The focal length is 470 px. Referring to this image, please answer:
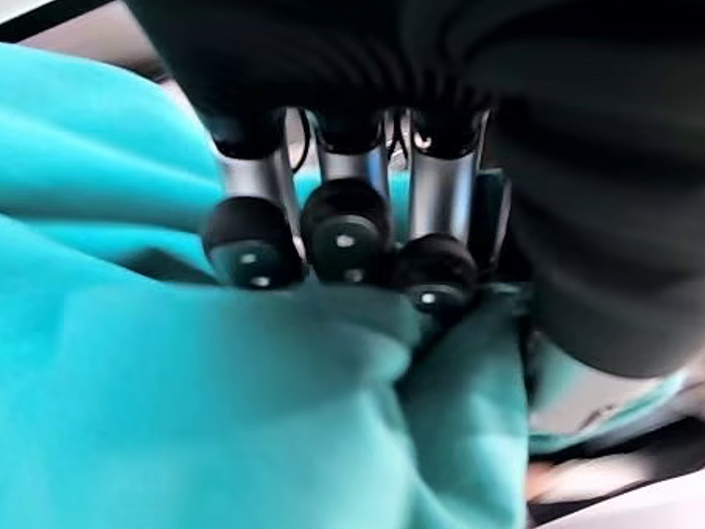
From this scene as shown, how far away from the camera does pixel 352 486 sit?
3.21 inches

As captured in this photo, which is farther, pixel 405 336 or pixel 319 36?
pixel 405 336

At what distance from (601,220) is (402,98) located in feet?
0.126

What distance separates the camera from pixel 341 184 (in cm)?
10.6

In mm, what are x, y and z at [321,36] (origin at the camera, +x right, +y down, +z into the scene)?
(-4, -32, 73)

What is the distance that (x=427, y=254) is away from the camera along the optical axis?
0.105 metres

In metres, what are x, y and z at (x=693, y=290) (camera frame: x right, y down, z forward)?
(0.052, 0.004, 0.070)

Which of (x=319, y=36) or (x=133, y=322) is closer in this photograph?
(x=319, y=36)

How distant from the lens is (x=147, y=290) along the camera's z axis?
11.2cm

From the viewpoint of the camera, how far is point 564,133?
6.3 centimetres

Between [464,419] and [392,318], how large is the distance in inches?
1.04

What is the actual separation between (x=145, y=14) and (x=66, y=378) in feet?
0.237

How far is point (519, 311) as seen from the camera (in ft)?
0.361

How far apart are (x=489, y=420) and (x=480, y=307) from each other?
2.8cm

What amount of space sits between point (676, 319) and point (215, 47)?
85 millimetres

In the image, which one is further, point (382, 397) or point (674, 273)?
point (382, 397)

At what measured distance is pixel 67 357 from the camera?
104 millimetres

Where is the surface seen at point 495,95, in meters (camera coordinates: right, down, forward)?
(0.020, -0.023, 0.069)

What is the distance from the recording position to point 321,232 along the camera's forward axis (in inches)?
4.08

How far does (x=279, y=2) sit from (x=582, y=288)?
6.3 cm

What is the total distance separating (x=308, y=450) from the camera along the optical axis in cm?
8.5
